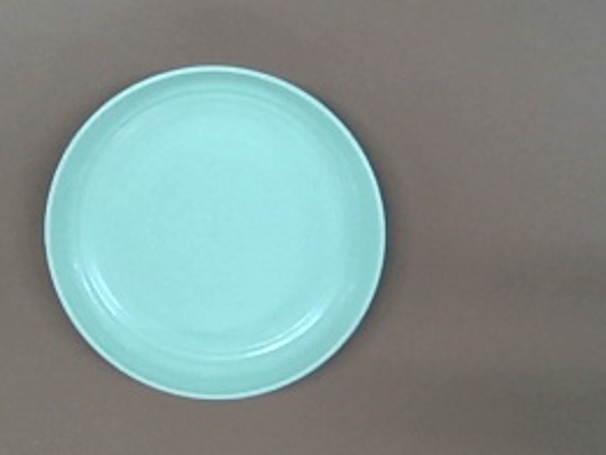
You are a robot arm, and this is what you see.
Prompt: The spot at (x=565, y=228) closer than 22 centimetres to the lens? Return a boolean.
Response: False

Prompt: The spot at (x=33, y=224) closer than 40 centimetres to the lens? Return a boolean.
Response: False

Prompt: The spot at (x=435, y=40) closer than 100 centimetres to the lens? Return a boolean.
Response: True

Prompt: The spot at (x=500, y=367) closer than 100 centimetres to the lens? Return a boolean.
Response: True

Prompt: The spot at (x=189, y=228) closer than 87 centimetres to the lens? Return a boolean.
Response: True

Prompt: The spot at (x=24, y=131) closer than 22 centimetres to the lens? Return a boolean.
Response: False

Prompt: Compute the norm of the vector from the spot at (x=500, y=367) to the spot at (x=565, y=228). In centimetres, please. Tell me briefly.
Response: Estimated: 9.4 centimetres.

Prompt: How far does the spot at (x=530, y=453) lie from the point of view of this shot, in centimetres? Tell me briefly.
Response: Maybe 57.6 centimetres.

